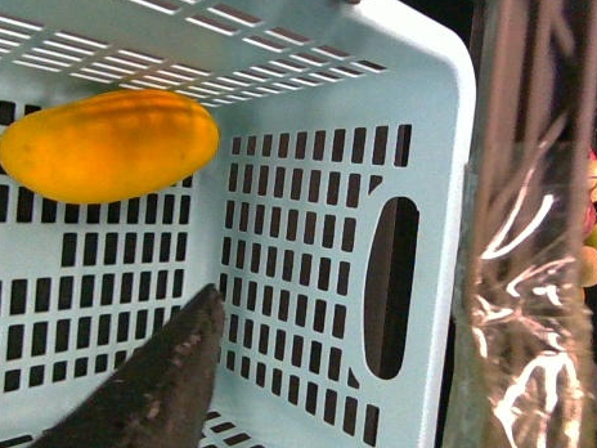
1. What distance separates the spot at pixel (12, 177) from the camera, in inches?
11.2 in
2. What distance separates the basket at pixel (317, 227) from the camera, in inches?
13.1 in
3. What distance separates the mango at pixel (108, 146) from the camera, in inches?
10.7 in
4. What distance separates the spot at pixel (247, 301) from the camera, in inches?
14.8 in
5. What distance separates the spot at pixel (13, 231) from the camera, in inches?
11.8 in
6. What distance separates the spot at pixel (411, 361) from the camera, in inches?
11.7 in
